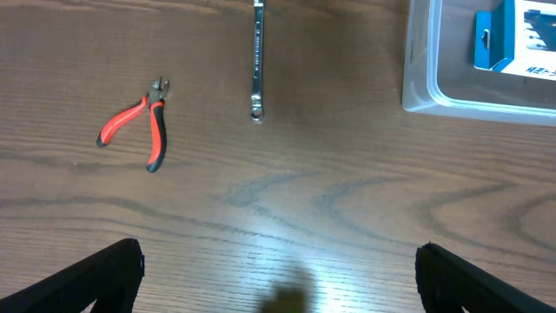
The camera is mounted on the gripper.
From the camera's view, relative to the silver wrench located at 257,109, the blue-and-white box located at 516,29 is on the right.
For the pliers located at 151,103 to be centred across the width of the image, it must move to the right.
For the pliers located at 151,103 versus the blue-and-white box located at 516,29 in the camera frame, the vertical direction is down.
